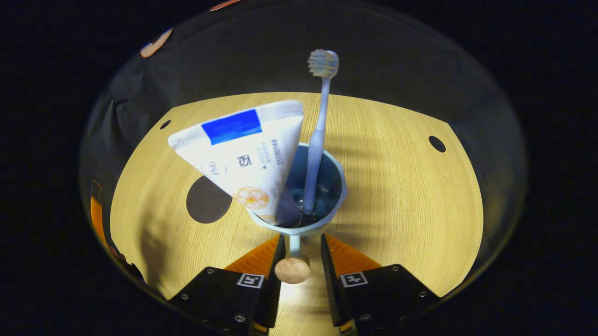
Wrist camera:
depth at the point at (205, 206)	20.3 centimetres.
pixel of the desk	(397, 187)
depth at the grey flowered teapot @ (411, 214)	No grey flowered teapot in view.
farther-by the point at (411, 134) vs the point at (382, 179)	5.2 centimetres.
